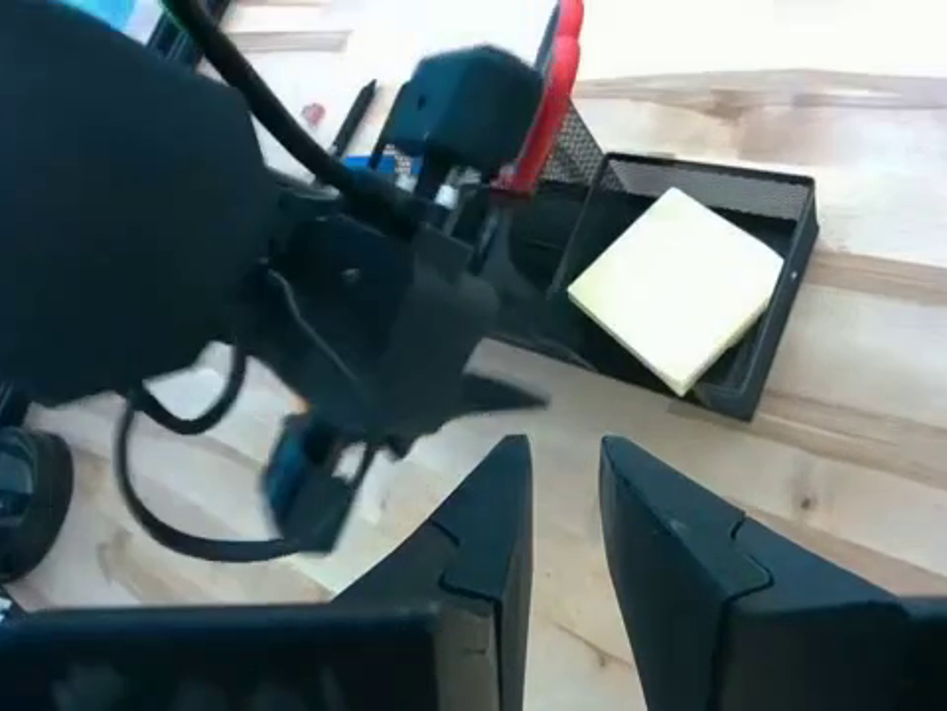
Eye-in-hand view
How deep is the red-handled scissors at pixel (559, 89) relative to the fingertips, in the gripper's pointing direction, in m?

0.172 meters

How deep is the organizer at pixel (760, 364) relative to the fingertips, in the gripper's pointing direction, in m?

0.184 meters

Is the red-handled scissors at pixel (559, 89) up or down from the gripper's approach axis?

Up

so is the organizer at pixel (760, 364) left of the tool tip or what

No

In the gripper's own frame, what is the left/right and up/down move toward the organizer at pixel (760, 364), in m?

Right by 0.103 meters, down by 0.054 meters

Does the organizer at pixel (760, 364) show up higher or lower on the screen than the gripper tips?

Higher

